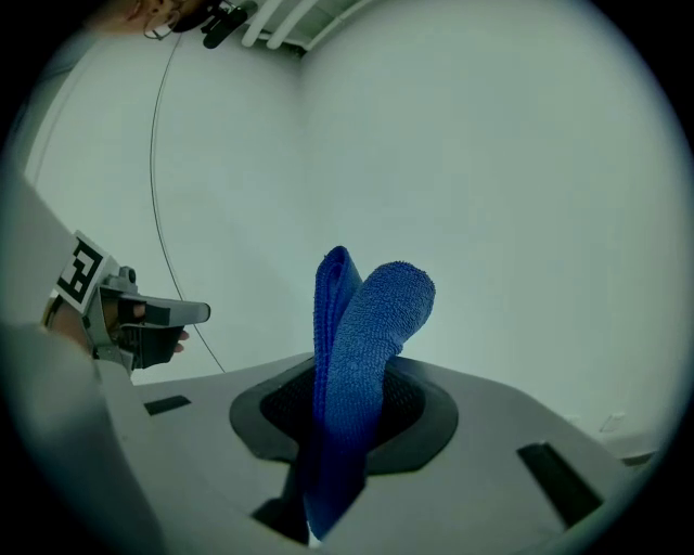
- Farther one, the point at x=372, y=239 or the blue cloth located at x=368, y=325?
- the point at x=372, y=239
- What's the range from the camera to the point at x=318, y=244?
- about 0.92 m
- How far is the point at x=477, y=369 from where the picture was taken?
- about 0.46 m
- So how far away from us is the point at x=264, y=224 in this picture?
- about 0.74 m
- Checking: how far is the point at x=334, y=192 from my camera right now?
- about 0.77 m
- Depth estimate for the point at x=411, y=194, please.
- about 0.53 m
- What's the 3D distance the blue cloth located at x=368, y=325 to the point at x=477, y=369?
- about 0.68 m
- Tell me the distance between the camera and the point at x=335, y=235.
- about 0.82 m
